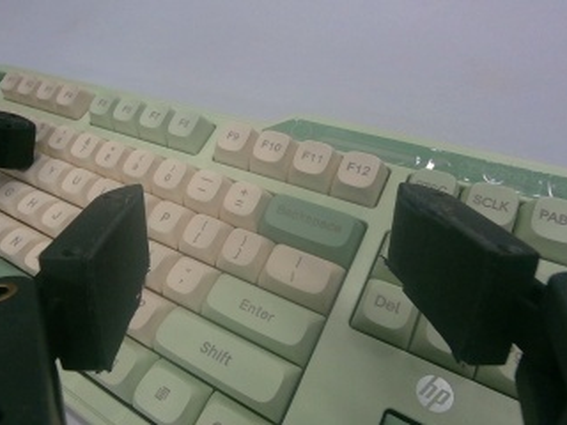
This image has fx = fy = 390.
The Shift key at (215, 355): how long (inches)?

1.9 inches.

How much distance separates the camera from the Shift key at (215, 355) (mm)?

Maybe 124 millimeters.

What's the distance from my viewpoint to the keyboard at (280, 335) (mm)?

Depth: 123 millimeters.

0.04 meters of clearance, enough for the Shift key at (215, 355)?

yes

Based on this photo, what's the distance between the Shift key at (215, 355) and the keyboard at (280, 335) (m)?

approx 0.022 meters

